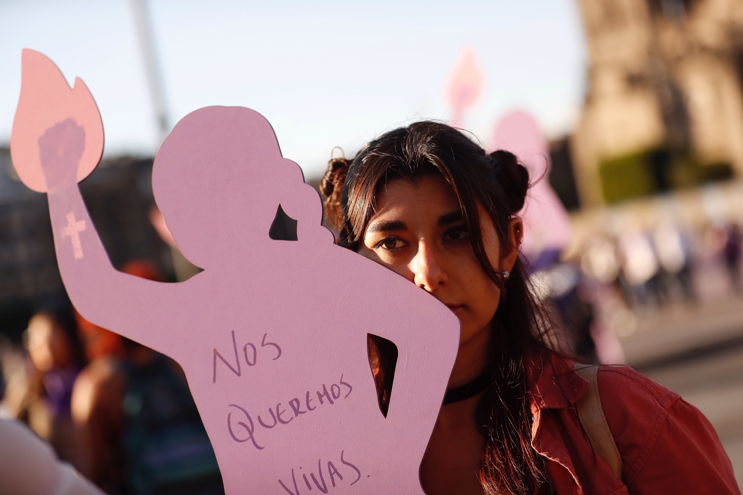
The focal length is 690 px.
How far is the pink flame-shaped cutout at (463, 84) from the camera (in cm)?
272.5
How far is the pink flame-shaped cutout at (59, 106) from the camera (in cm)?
124.3
